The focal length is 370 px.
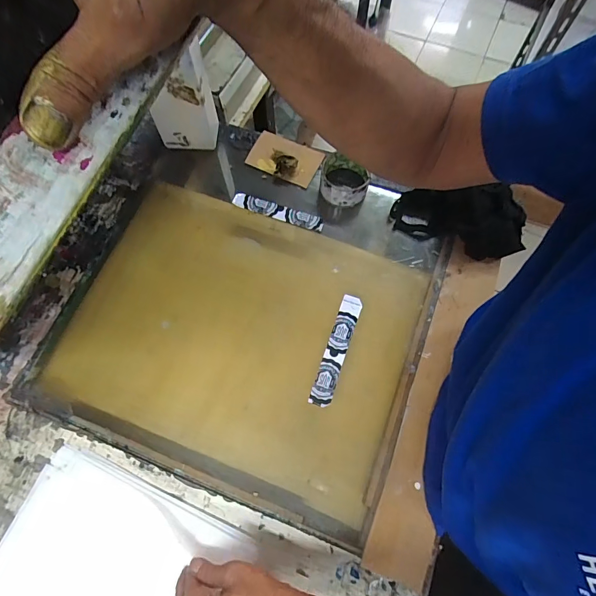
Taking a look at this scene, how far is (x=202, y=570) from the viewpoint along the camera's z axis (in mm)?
418

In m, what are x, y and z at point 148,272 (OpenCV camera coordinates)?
(-0.249, -0.043, 0.607)

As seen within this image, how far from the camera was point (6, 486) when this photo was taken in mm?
480

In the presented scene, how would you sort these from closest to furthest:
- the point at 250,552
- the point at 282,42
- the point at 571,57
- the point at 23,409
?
the point at 282,42 < the point at 571,57 < the point at 250,552 < the point at 23,409

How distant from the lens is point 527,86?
262 mm

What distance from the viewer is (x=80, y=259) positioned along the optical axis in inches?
23.11

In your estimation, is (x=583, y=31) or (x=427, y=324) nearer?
(x=427, y=324)

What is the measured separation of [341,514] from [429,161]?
45.7 cm

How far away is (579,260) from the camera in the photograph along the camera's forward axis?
0.786ft

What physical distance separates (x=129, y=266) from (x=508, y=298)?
21.18 inches

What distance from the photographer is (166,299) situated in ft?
1.935

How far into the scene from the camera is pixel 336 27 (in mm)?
218

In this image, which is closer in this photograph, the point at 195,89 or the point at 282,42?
the point at 282,42

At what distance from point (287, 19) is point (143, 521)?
543 millimetres

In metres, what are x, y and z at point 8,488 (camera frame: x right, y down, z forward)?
(-0.385, 0.253, 0.479)

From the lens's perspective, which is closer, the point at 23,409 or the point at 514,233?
the point at 23,409

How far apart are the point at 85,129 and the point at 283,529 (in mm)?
488

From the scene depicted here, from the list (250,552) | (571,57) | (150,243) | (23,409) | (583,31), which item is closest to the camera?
(571,57)

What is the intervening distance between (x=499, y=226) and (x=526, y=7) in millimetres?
1924

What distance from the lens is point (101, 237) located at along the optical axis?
0.598m

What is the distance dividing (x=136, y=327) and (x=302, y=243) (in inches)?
12.12

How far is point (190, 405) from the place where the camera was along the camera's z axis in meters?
0.549

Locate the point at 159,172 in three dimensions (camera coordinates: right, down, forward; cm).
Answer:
(-25.1, -22.7, 66.2)
